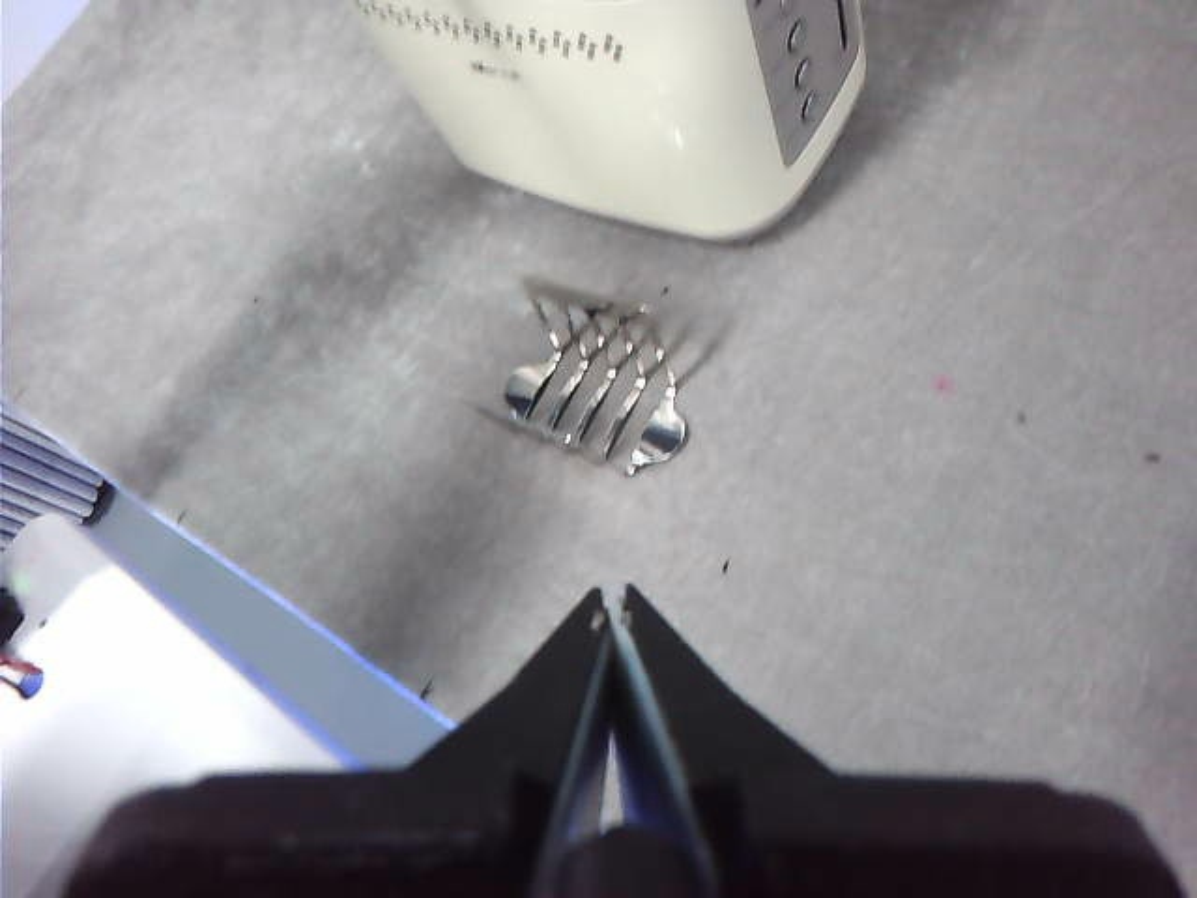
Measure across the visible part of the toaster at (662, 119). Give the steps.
Actual size ≈ 23.1 cm
Opposite edges: (432, 119), (846, 119)
Size in the image = 846 - 432 = 414 px
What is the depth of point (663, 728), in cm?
8.7
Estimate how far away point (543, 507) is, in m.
0.445
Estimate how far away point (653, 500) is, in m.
0.425
